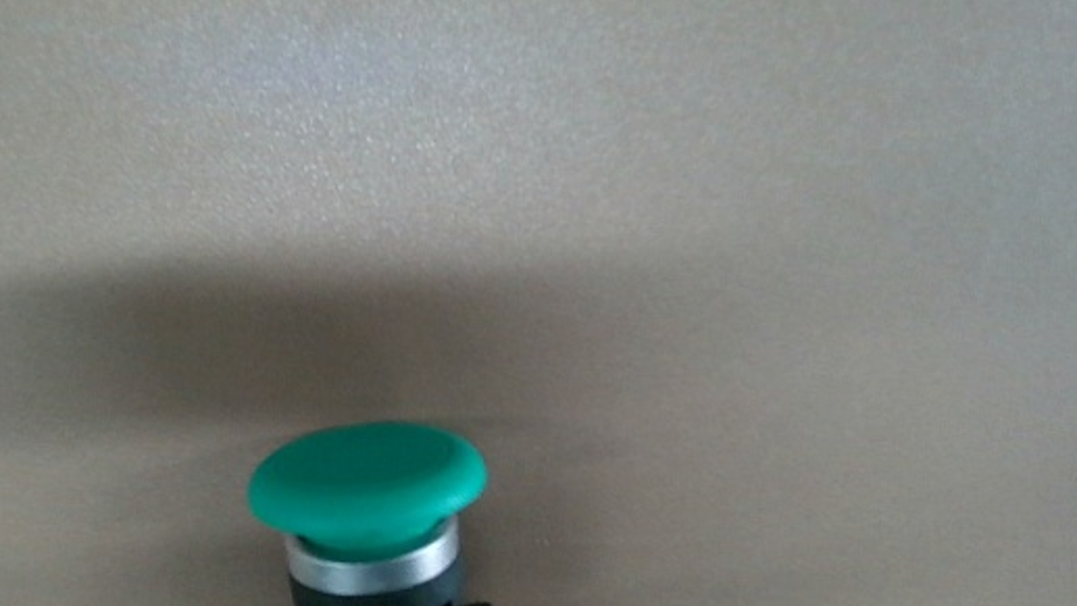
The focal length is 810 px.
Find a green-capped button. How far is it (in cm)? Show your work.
Position in the image: (367, 490)
Edge pixels: (248, 491), (482, 491)
Apparent size = 482 − 248 = 234 px
Real size ≈ 3.8 cm
Depth = focal length × real size / apparent size = 810 × 3.8 / 234 = 13.2 cm
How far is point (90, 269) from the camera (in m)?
0.14
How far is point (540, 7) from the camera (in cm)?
13.2
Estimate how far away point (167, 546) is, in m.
0.15
